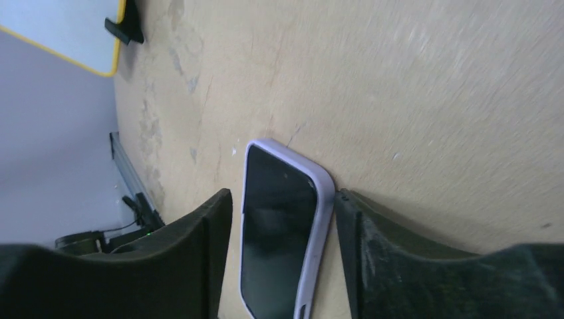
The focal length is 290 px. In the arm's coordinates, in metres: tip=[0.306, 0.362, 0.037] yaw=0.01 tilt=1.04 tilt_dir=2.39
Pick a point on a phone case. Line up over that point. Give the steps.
Phone case: at (324, 184)
Going straight down, the gripper lands at: (301, 188)
Gap right in the picture ~ 0.013 m
Gap up in the picture ~ 0.005 m
Picture right, in the arm's axes = (cos(yaw), sin(yaw)) = (cos(0.01), sin(0.01)) = (1.000, 0.010)
Picture up, in the arm's axes = (-sin(yaw), cos(yaw)) = (-0.010, 1.000)
Move = gap right * picture right + gap up * picture up = 0.013 * (1.000, 0.010) + 0.005 * (-0.010, 1.000) = (0.013, 0.005) m
Target = tip + move = (0.306, 0.362) + (0.013, 0.005) = (0.319, 0.367) m
Distance to move = sqrt(0.013**2 + 0.005**2) = 0.014 m
Already lined up (within 0.02 m)? 0.014 < 0.02, so yes
